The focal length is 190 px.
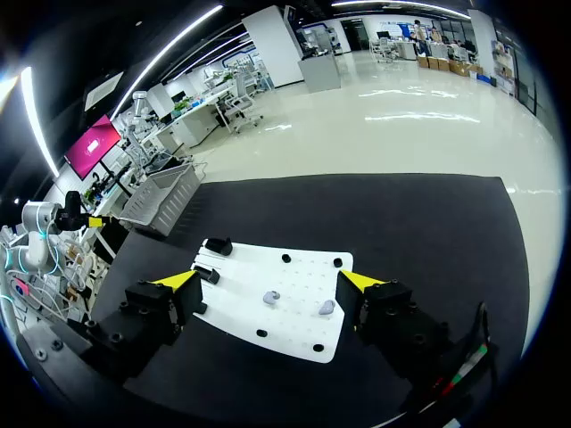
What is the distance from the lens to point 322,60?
2724 mm

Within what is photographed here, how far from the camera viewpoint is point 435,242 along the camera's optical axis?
0.200 metres

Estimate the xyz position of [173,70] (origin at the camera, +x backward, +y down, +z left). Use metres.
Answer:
(-4.195, -4.416, 3.245)

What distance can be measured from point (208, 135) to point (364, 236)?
4.282 m

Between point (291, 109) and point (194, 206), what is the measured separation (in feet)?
10.169

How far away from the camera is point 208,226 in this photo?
0.424 m

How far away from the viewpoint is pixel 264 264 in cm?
29.8

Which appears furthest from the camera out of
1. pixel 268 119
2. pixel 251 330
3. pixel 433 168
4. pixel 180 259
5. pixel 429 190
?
pixel 268 119

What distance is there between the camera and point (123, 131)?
201.7 cm

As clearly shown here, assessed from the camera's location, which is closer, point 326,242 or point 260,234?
point 326,242

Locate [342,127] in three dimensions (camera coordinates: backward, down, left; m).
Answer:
(-2.013, -0.973, -0.806)

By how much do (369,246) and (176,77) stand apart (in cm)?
703.4

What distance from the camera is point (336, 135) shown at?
1.923m

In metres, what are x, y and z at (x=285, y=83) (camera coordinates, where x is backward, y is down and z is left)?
(-4.280, -3.366, -0.278)

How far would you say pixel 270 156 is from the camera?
214.0 centimetres

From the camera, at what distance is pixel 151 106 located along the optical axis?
4.364 metres

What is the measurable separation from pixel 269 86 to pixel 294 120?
2.890 meters

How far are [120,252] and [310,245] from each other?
2.281 feet

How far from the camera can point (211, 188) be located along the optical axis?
53.7 centimetres

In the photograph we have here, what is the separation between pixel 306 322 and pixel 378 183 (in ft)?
0.894

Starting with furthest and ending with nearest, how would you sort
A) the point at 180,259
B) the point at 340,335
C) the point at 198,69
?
the point at 198,69
the point at 180,259
the point at 340,335

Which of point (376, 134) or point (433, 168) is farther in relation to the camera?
point (376, 134)

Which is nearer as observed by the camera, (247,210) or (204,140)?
(247,210)
